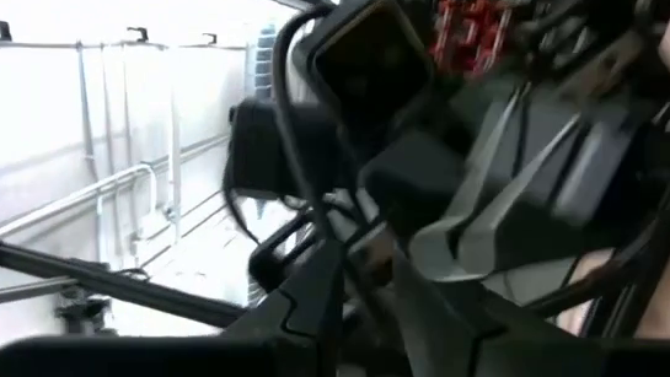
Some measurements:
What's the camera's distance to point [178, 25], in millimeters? 3077 mm
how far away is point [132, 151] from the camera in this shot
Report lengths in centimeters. 290 cm
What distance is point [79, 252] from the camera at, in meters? 2.61 m
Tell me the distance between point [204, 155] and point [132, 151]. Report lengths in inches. 36 in
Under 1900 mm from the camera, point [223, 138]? Nope
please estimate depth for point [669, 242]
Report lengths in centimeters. 43 cm
